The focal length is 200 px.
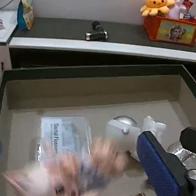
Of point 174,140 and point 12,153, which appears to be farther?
point 174,140

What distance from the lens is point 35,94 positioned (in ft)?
0.905

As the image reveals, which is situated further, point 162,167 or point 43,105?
point 43,105

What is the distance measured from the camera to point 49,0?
1.124 meters

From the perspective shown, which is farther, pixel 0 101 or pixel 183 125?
pixel 183 125

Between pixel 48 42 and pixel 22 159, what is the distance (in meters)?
0.852

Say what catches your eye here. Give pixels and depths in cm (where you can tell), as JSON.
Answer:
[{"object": "pink pig figurine", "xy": [61, 181]}, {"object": "orange toy box", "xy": [171, 27], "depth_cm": 108.4}, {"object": "flat dental floss packet", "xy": [65, 135], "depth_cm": 21.8}, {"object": "low cabinet", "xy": [104, 47], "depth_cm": 100.0}, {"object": "dark-rimmed tray", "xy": [3, 100], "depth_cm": 23.4}]

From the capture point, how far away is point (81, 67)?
0.273 metres

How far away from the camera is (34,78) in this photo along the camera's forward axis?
0.262 meters

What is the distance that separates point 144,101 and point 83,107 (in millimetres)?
100

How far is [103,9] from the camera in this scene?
1.196 m

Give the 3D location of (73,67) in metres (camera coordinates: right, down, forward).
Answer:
(-0.033, -0.041, 0.270)

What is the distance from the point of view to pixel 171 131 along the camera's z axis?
0.924 feet

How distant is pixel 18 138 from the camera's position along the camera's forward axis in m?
0.237

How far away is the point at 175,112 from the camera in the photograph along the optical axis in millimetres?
310

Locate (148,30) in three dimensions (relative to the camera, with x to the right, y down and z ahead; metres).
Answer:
(0.324, -0.411, 1.181)

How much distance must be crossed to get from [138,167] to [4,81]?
0.669ft

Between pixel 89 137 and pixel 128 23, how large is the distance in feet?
3.934
